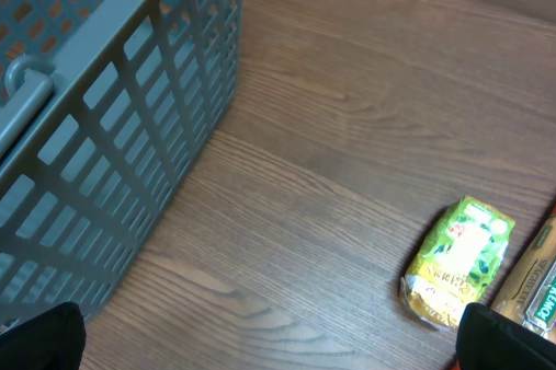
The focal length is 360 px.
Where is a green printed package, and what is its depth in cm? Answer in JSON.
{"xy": [452, 272], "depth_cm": 35.0}
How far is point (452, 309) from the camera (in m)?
0.331
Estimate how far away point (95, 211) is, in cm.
25.0
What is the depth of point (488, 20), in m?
0.514
